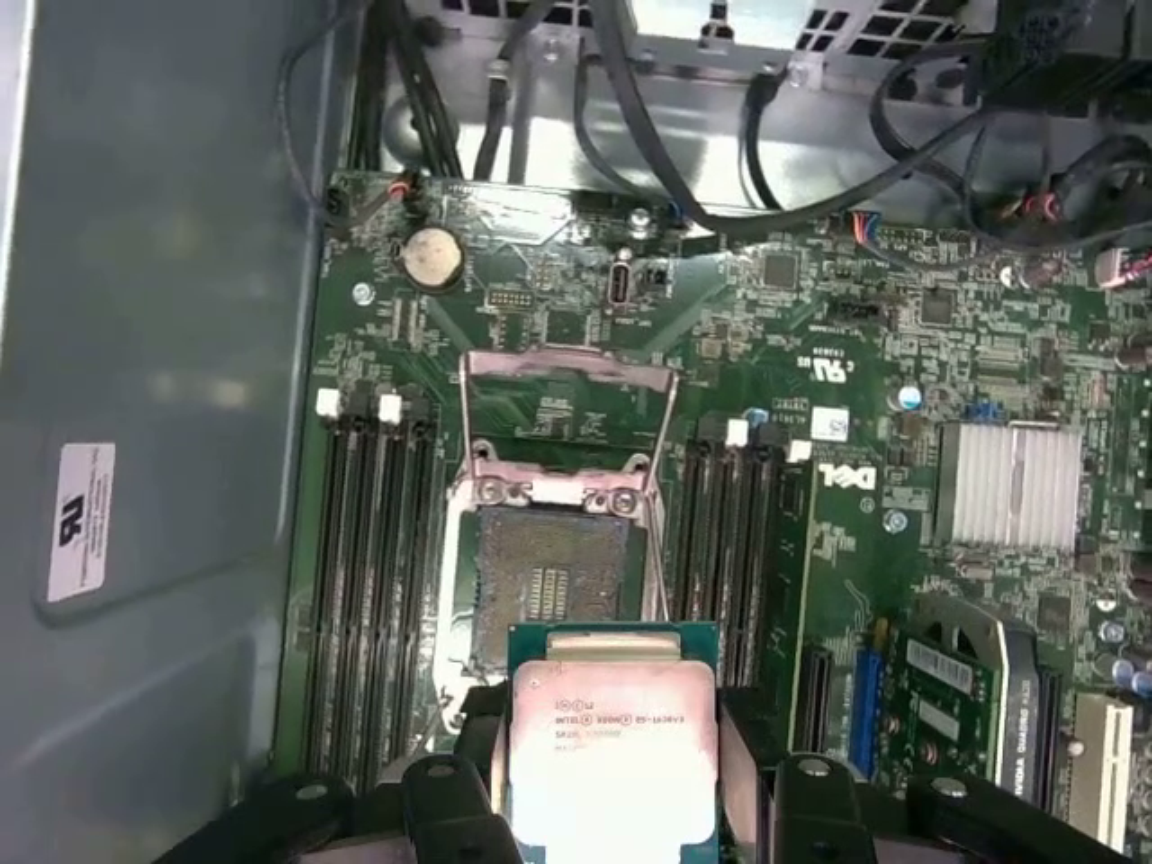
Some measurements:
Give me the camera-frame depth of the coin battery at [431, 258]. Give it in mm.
247mm.
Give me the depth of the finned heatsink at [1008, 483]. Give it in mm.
247mm.
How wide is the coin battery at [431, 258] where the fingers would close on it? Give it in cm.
2.3cm.
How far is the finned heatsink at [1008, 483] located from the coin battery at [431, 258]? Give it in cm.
21.6cm.
